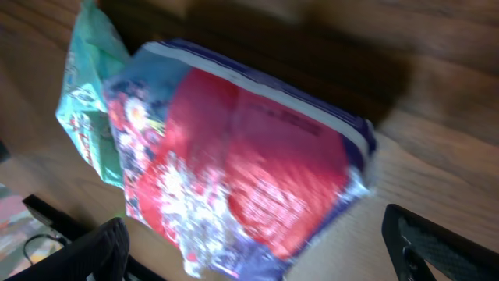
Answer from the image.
**Question:** Find the left/right offset of the teal packet near column 97, row 58 relative to the tips of the gripper. (in cm)
**Answer:** Roughly 8.4 cm left.

**Question:** How far should the fingers shift up or down, in the wrist frame, to be in line with the teal packet near column 97, row 58, in cm?
**Answer:** Move 5.4 cm up.

**Question:** What's the approach distance from the fingertips to the teal packet near column 97, row 58, in cm?
**Answer:** About 7.4 cm.

